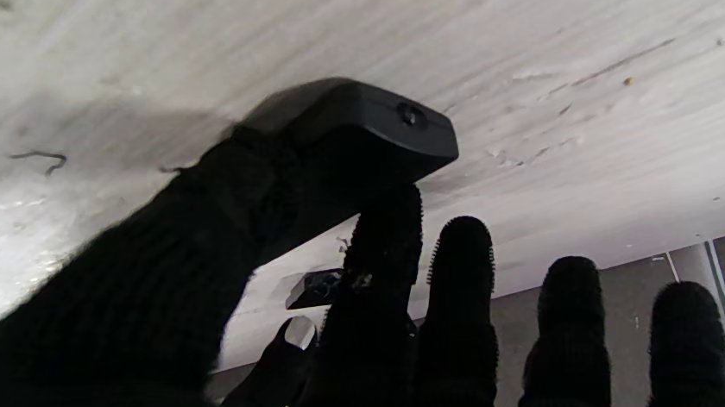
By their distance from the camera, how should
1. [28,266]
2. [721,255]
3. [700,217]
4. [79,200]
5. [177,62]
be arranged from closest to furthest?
[177,62], [79,200], [28,266], [700,217], [721,255]

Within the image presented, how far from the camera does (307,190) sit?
0.114 meters

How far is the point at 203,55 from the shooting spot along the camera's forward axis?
3.32 inches

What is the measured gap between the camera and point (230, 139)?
98 millimetres

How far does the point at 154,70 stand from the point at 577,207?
0.184 m

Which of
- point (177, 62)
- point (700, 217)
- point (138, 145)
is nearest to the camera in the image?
point (177, 62)

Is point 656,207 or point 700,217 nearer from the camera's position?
point 656,207

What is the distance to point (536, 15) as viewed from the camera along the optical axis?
8.4cm

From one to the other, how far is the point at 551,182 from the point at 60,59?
0.490ft

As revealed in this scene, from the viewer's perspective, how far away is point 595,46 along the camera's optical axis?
0.095 metres

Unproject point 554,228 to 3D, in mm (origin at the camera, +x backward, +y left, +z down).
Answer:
(-235, -100, 13)

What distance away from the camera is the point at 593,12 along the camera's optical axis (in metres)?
0.085

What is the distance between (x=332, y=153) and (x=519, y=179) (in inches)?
3.46

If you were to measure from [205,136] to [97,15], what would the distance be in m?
0.037

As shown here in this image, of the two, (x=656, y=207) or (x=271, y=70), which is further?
(x=656, y=207)

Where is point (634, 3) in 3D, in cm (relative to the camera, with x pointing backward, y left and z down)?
(-8.4, -5.2, -3.8)

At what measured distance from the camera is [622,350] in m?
0.426

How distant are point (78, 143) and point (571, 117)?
4.66 inches

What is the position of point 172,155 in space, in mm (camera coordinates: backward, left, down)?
(-115, 43, -11)

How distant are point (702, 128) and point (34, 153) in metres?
0.184

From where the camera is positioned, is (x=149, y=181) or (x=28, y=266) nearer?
(x=149, y=181)

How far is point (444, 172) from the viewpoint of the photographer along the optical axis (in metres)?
0.146

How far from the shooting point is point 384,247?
0.126m
